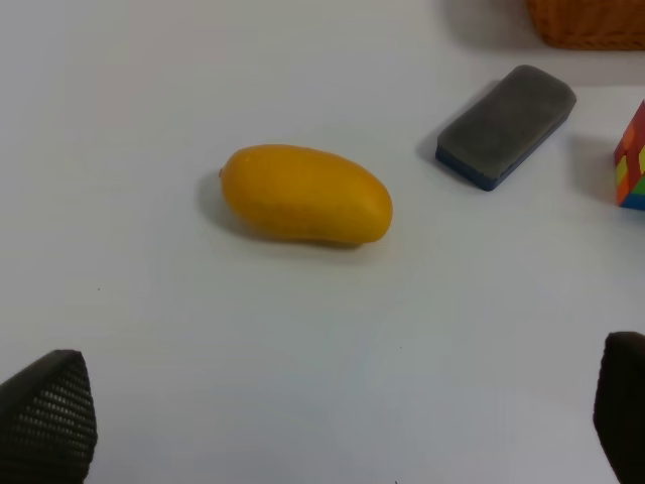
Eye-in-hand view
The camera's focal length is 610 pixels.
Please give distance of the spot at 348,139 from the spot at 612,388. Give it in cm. 19.1cm
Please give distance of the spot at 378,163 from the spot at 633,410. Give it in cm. 18.6cm
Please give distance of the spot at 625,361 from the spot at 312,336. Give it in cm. 14.3cm
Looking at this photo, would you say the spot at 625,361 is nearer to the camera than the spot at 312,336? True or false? True
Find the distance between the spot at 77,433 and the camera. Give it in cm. 11.3cm
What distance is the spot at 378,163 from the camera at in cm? 28.0cm
